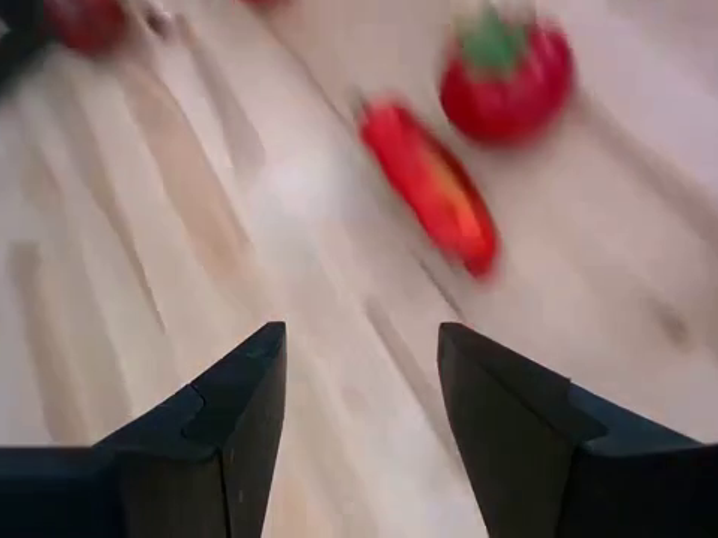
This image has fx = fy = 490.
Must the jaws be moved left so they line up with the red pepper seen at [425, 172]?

no

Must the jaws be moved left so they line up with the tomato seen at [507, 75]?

no

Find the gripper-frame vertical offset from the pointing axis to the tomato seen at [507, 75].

5.9 cm up

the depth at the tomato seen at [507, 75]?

23.1 cm

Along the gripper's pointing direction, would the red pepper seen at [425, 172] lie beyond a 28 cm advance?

no

